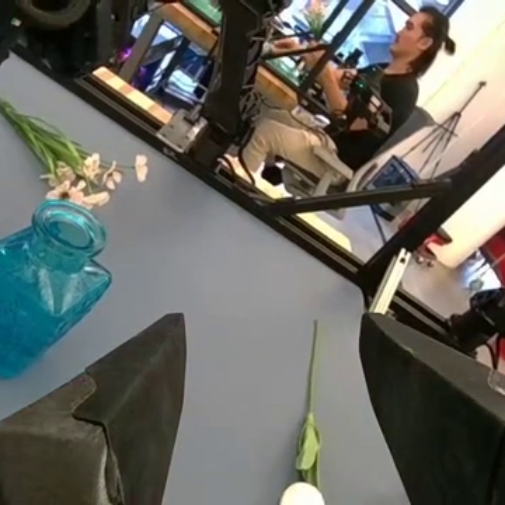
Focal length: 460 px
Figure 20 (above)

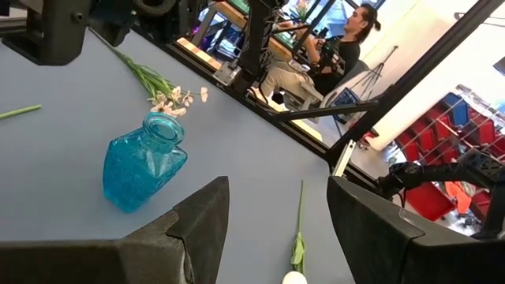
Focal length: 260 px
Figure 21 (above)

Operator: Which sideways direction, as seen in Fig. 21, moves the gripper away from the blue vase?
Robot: right
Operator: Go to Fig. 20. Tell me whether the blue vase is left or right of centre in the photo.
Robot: left
